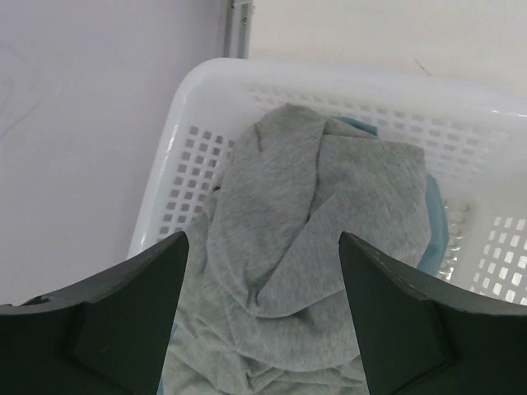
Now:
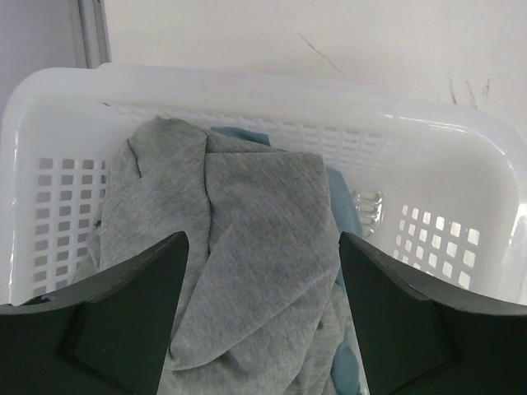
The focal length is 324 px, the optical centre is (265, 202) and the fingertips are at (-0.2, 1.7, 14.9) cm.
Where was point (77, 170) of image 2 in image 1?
[212, 142]
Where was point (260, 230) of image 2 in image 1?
[359, 200]
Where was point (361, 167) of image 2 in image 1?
[457, 173]
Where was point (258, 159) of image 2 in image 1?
[367, 143]
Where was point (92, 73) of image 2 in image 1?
[247, 63]
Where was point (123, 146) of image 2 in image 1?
[251, 128]
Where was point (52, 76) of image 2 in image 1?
[217, 63]
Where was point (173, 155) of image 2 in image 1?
[294, 134]
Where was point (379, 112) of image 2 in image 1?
[486, 107]
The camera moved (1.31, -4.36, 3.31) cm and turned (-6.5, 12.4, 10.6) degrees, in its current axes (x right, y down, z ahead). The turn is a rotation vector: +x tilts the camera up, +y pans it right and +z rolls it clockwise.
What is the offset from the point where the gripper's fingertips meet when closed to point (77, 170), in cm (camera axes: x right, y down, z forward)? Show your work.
In image 1: (212, 142)
Lens distortion: small
Without the rotation = (212, 142) rotated by (6.5, -12.4, -10.6) degrees = (119, 117)
Shift in y = 117 − 170 = -53 px
Pixels from centre = 117 − 202 = -85 px
Depth = (focal length × move down − pixels from centre × move ahead) / shift = (324 × (-4.36) − (-85) × 3.31) / (-53) = (-1412.64 − (-281.35)) / (-53) = -1131.29 / (-53) = 21.3 cm
Right of the camera = (x − centre x) × depth / focal length = (77 − 265) × 21.3 / 324 = -12.4 cm
Down from the camera = (y − centre y) × depth / focal length = (170 − 202) × 21.3 / 324 = -2.1 cm
From the fingertips = (right, down, depth) − fingertips = (-12.4, -2.1, 21.3) − (-0.2, 1.7, 14.9) = (-12.2, -3.8, 6.4) cm
Would closing now pinch that exact spot? no
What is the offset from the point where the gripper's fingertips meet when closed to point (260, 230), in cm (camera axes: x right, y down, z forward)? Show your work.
In image 1: (359, 200)
Lens distortion: small
Without the rotation = (359, 200) rotated by (6.5, -12.4, -10.6) degrees = (282, 153)
Shift in y = 153 − 230 = -77 px
Pixels from centre = 153 − 202 = -49 px
Depth = (focal length × move down − pixels from centre × move ahead) / shift = (324 × (-4.36) − (-49) × 3.31) / (-77) = (-1412.64 − (-162.19)) / (-77) = -1250.45 / (-77) = 16.2 cm
Right of the camera = (x − centre x) × depth / focal length = (260 − 265) × 16.2 / 324 = -0.2 cm
Down from the camera = (y − centre y) × depth / focal length = (230 − 202) × 16.2 / 324 = 1.4 cm
From the fingertips = (right, down, depth) − fingertips = (-0.2, 1.4, 16.2) − (-0.2, 1.7, 14.9) = (0.0, -0.3, 1.3) cm
Would closing now pinch that exact spot? maybe
